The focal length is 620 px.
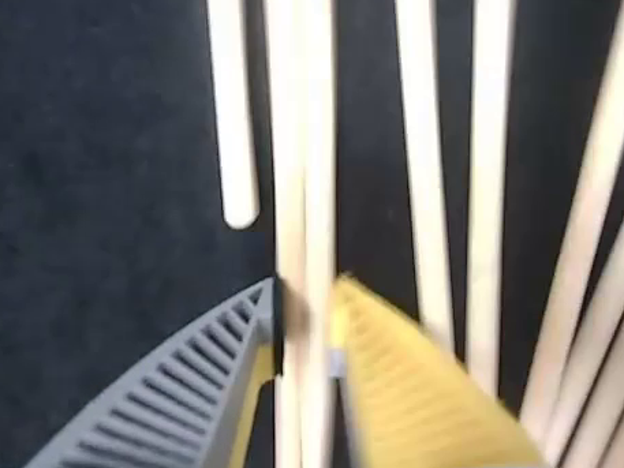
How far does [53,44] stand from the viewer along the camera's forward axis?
0.109m

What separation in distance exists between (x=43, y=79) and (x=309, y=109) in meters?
0.048

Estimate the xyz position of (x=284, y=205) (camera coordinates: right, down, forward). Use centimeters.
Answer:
(-0.5, -0.5, 11.7)

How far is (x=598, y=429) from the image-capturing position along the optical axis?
0.126 metres

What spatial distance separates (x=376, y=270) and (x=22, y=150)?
0.231 feet

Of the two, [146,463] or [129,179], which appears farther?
[129,179]

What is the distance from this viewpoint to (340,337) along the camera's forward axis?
0.377 feet

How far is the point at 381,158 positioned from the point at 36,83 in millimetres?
64

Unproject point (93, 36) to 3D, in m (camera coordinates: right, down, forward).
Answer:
(-0.039, -0.035, 0.109)

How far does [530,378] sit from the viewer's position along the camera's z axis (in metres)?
0.123

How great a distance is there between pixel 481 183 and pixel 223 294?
2.12 inches

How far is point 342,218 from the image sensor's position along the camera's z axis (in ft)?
0.385

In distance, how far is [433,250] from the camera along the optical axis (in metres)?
0.116

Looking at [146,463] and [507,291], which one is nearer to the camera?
[146,463]

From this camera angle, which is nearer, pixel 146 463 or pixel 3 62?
pixel 146 463

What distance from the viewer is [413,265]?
120 millimetres

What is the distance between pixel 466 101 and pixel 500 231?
0.025 m

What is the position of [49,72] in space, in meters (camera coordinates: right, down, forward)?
(-0.047, -0.029, 0.111)

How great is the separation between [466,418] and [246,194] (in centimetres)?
5.4

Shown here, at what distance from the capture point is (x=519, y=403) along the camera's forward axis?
0.126 meters

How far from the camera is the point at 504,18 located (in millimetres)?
101
